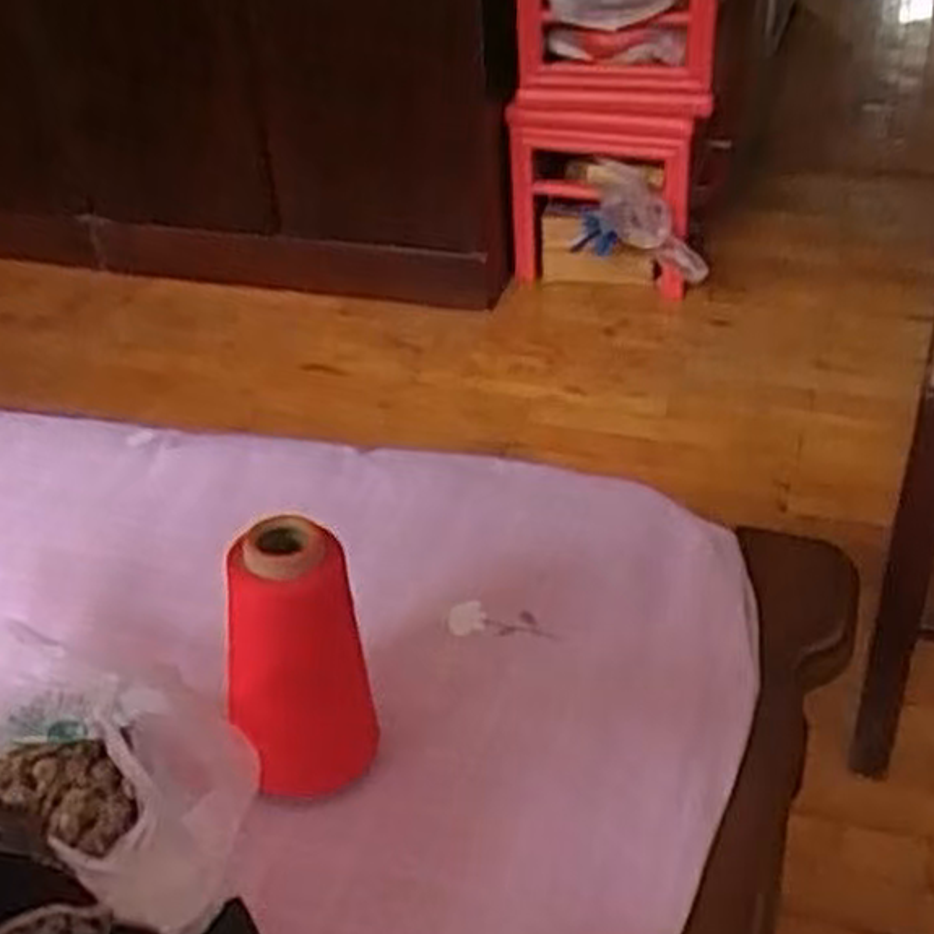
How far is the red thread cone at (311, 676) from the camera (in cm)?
63.6
